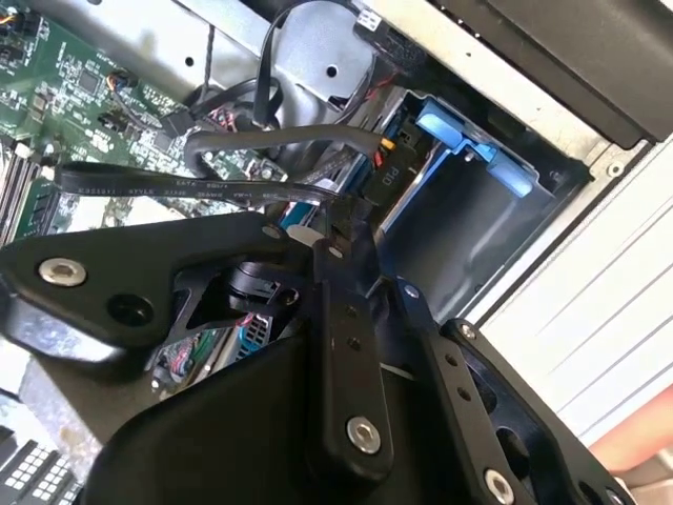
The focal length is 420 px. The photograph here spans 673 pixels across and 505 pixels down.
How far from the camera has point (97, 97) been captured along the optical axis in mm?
279

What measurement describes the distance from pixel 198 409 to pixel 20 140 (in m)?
0.32

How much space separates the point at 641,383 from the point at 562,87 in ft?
1.19

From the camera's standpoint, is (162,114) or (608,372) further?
(608,372)

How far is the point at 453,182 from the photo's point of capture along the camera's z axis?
25.3 centimetres

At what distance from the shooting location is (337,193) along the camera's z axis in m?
0.16

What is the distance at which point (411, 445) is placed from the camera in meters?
0.07

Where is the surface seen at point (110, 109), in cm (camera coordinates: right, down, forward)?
(-15.3, -9.7, 28.1)

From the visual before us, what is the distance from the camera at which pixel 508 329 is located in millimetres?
356

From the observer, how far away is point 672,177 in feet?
0.97

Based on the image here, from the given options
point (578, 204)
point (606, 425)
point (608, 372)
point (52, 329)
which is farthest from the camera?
point (606, 425)

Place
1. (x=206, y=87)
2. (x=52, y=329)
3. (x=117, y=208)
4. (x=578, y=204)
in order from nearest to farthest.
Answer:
(x=52, y=329), (x=578, y=204), (x=206, y=87), (x=117, y=208)

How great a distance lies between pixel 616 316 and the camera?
343 millimetres

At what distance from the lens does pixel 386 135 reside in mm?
148

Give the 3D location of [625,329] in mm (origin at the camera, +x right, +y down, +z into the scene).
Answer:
(245, 66, 348)

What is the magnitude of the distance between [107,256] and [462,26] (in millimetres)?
113

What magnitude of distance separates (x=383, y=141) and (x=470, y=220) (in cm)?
8.6

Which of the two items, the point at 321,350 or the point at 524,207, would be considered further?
the point at 524,207

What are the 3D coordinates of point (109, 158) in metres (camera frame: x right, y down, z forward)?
(-0.161, -0.067, 0.294)

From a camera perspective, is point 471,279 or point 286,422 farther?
point 471,279

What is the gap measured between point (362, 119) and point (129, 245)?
0.15m

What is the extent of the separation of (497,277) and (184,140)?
227mm

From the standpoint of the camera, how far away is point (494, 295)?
6.17 inches
